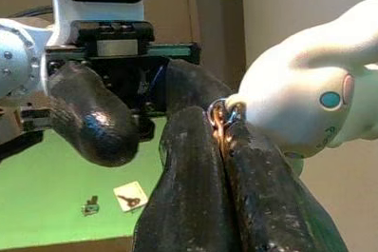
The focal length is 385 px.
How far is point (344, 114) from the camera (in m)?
0.104
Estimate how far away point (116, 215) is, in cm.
72.1
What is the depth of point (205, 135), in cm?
8.4
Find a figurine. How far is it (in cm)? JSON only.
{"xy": [319, 89], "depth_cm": 10.0}
